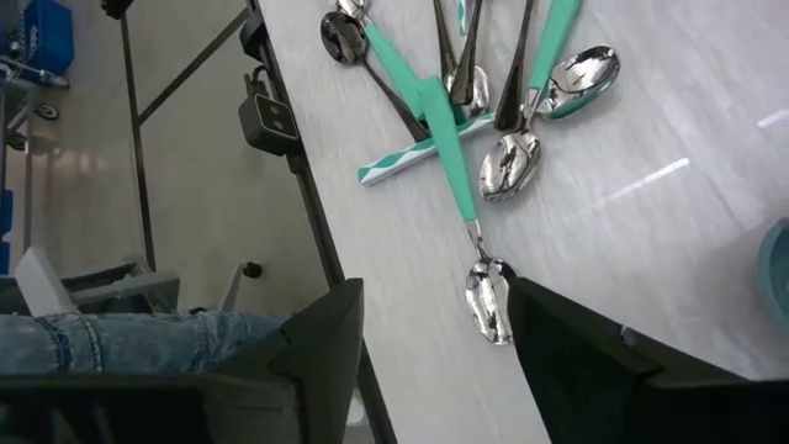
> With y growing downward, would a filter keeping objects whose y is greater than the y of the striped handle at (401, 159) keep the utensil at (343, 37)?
No.
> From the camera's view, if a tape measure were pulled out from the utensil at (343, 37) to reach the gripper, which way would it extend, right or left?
Right.
